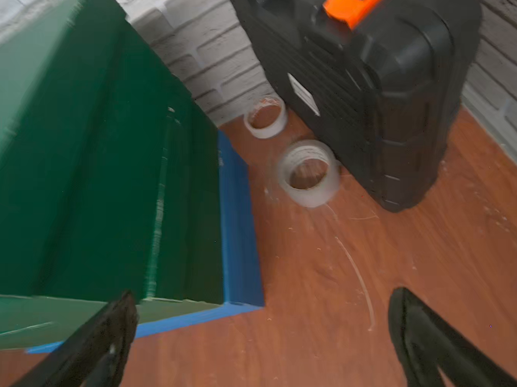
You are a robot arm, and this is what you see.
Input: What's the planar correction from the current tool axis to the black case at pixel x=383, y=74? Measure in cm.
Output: It's 7.4 cm right and 5.9 cm up.
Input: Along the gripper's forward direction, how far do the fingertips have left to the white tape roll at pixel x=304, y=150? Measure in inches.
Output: Around 13.5 in to go.
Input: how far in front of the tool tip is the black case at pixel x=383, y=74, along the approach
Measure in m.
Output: 0.112 m ahead.
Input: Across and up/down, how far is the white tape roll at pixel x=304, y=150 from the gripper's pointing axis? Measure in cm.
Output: Shift 6.1 cm right and 9.8 cm down.
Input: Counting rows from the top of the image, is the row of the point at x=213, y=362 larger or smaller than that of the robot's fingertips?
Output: The row number is larger for the point at x=213, y=362.
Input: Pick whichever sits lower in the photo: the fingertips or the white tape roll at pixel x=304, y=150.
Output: The fingertips are lower in the photo.
